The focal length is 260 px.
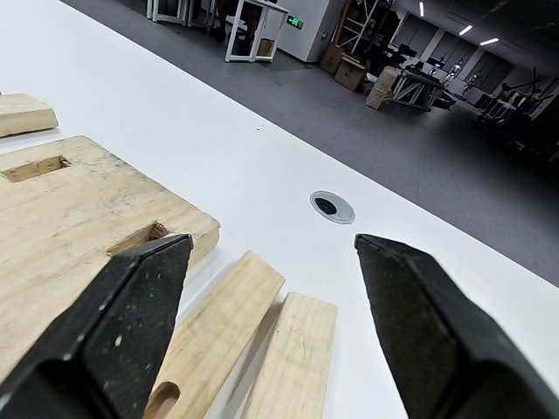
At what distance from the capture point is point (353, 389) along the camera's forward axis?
17.1 centimetres

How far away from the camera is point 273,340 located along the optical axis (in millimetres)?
152

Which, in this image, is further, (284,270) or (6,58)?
(6,58)

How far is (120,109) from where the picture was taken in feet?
1.025

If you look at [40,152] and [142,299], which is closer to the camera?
[142,299]

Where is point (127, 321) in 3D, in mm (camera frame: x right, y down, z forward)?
(-34, 22, 62)

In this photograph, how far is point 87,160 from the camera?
0.196m

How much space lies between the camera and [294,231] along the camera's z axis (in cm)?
26.3

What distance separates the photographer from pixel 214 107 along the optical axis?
40.3 cm

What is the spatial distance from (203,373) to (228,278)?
57 mm

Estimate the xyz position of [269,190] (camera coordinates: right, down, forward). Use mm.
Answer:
(-7, -41, 298)

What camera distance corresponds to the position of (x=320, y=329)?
0.541ft

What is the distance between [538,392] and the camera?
0.043 meters

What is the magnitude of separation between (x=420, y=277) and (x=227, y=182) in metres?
0.242

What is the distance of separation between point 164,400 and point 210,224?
0.107 meters

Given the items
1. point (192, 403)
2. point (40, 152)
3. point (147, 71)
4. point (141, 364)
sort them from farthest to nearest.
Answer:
point (147, 71) → point (40, 152) → point (192, 403) → point (141, 364)

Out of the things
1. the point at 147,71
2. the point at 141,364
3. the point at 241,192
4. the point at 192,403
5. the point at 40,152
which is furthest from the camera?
the point at 147,71

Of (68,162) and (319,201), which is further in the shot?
(319,201)

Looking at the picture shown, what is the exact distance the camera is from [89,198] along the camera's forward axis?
17.1 cm

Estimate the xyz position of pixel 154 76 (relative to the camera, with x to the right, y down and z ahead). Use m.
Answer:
(-0.187, -0.232, 0.410)

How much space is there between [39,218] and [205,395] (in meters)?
0.133

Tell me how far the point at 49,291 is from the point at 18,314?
14 millimetres

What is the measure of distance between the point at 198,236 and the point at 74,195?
0.080m
